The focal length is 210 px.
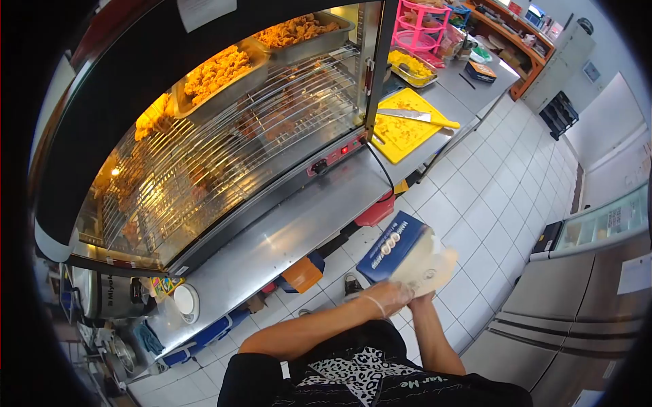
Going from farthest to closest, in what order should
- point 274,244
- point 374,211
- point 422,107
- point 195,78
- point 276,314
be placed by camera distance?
point 276,314
point 374,211
point 422,107
point 274,244
point 195,78

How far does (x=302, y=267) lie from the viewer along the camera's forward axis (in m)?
1.064

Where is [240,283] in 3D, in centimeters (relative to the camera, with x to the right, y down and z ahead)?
(-36.4, 27.1, 59.0)

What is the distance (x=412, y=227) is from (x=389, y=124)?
17.86 inches

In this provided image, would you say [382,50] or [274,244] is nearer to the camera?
[382,50]

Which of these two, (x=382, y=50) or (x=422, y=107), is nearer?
(x=382, y=50)

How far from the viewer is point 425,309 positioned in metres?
0.430

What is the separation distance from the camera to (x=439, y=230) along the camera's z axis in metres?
1.483

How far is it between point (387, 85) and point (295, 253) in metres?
0.805

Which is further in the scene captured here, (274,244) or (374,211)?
(374,211)

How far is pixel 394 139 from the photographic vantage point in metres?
0.734

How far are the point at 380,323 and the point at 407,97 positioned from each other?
86.3 cm

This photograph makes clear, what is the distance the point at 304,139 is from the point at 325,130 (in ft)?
0.237

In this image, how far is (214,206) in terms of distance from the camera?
522 mm

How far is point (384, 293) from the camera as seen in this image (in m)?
0.389

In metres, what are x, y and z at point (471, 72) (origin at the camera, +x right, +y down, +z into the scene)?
(0.723, -0.767, 0.891)

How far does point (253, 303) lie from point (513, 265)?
207.9 centimetres

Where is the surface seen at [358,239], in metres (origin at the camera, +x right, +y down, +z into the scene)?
(0.068, 0.272, 1.483)

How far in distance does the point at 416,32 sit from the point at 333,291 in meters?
1.665

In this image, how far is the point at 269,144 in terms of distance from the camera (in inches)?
22.39

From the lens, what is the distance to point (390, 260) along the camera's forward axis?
451 mm

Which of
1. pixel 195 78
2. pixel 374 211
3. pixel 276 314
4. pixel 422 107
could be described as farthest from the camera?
pixel 276 314

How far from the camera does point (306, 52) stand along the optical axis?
33.8 centimetres
